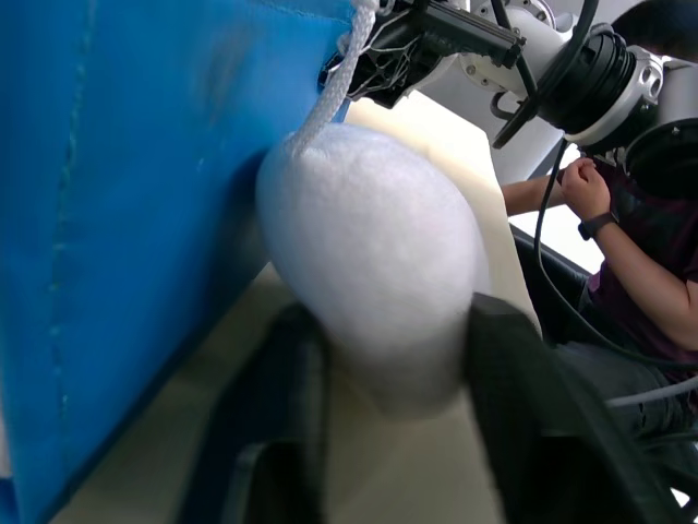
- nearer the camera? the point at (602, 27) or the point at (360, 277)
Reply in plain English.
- The point at (360, 277), I think.
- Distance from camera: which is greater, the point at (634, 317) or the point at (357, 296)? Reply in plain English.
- The point at (634, 317) is further.
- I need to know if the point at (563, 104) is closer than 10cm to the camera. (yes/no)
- No.
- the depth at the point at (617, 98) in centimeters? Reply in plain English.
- Somewhere near 25cm.
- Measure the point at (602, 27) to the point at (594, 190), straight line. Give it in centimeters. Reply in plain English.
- It's about 67cm.
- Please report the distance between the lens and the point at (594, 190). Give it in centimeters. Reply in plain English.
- Maybe 82cm.
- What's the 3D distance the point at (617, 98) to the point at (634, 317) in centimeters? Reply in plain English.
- 79cm
